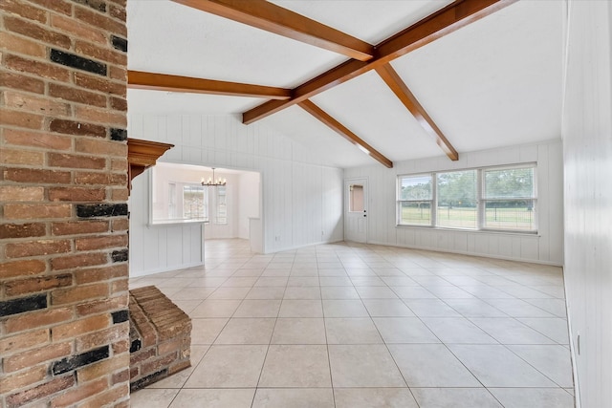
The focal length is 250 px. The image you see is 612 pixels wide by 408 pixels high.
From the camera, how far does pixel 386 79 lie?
3.59m

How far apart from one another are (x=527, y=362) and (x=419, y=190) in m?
5.12

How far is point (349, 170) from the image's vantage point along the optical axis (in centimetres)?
806

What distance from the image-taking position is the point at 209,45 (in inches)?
106

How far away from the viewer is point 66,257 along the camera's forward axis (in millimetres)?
1002

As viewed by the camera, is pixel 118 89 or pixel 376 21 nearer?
pixel 118 89

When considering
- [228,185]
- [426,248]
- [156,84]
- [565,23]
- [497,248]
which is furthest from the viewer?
[228,185]

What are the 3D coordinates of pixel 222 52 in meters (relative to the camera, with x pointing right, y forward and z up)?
(-0.96, 2.86, 1.74)

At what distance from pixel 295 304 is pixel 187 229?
9.66ft

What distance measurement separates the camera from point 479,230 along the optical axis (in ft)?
18.2

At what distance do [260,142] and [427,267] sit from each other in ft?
14.7

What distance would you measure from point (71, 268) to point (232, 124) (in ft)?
16.2

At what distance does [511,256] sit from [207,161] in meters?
6.50

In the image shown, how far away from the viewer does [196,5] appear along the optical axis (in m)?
2.04

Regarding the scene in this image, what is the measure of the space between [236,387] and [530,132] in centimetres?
587

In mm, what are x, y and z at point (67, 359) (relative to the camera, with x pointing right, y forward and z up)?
(-957, 1003, -625)

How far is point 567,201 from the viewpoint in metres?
2.55

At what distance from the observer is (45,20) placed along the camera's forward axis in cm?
96

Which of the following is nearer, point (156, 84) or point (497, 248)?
point (156, 84)

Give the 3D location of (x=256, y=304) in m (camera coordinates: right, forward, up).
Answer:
(-0.59, 2.99, -1.20)

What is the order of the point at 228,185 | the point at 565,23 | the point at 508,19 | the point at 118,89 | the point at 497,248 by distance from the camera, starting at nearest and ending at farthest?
the point at 118,89 < the point at 565,23 < the point at 508,19 < the point at 497,248 < the point at 228,185

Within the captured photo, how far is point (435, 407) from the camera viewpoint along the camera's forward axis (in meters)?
1.49

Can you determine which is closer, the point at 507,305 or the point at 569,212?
the point at 569,212
